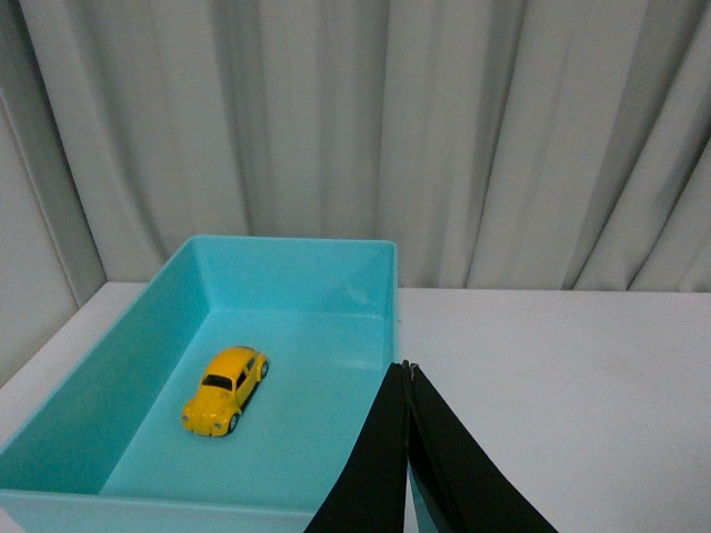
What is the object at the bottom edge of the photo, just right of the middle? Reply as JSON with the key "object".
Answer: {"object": "black gripper fingers"}
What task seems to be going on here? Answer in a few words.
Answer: Moving an item into or out of a container
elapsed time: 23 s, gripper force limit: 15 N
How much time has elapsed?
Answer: The elapsed time is 23 seconds.
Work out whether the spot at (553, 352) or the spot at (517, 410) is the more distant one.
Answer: The spot at (553, 352)
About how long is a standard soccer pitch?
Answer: A standard soccer pitch is about 105 metres long.
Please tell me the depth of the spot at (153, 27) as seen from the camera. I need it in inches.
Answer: ~17.3 inches
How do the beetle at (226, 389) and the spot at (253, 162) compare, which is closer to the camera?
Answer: The beetle at (226, 389)
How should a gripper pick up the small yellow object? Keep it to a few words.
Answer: Grip gently across its sides
